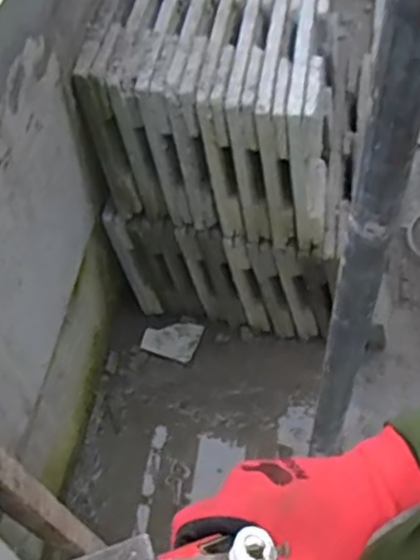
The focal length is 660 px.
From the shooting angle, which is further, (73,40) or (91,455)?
(91,455)

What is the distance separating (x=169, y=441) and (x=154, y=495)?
13.1 centimetres

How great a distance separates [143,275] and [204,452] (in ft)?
1.50

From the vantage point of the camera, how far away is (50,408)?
1.26 m

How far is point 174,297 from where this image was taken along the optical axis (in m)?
1.69

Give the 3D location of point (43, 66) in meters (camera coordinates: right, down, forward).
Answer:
(-0.264, -0.336, 1.102)

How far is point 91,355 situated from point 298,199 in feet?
1.96

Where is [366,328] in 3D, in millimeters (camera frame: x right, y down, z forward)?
(189, 59, 785)

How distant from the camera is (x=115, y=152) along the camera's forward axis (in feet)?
4.50

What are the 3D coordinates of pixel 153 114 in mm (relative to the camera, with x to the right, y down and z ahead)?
(-105, -308, 1284)

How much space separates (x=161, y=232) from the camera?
5.016ft

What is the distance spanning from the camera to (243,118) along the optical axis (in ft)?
4.05

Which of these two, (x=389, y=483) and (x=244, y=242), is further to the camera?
(x=244, y=242)

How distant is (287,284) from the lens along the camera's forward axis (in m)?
1.55

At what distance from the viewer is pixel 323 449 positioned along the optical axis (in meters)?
1.07

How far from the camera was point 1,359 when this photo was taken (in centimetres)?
102.9

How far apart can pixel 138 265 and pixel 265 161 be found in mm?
466

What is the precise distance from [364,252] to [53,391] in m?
0.78

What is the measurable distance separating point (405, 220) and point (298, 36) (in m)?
0.80

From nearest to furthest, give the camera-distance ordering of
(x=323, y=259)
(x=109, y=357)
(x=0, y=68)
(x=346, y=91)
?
1. (x=0, y=68)
2. (x=323, y=259)
3. (x=109, y=357)
4. (x=346, y=91)

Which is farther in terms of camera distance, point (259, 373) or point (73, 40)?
point (259, 373)

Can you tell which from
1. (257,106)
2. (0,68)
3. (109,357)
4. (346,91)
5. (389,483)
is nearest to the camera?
(389,483)

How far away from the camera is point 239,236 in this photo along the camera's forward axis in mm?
1473
